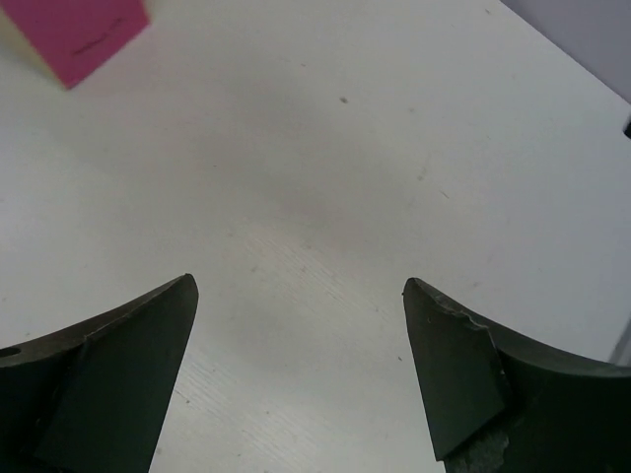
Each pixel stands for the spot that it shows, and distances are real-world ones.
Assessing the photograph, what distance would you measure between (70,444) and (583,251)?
0.48m

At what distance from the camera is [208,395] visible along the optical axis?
1.146 feet

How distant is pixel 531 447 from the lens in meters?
0.07

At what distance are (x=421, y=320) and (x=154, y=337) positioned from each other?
0.08 m

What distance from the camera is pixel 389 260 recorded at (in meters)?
0.39

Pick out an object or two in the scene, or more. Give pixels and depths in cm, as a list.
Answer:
- bag [84,30]: 32.9 cm

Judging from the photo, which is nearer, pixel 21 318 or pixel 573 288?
pixel 21 318

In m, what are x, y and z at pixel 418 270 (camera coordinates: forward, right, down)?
(0.389, 0.103, 0.028)

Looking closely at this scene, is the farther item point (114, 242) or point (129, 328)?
point (114, 242)

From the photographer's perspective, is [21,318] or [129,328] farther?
[21,318]

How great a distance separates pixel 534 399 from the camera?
62 millimetres

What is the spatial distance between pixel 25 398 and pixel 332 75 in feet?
1.31

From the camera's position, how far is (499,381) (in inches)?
2.91

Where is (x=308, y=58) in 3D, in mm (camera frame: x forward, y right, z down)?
(401, -8, -192)

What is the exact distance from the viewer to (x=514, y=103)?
1.401 ft

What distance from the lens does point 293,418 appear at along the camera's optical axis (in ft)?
1.17

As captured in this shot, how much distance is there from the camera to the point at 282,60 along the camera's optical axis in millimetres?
397

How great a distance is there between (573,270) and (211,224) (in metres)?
0.38
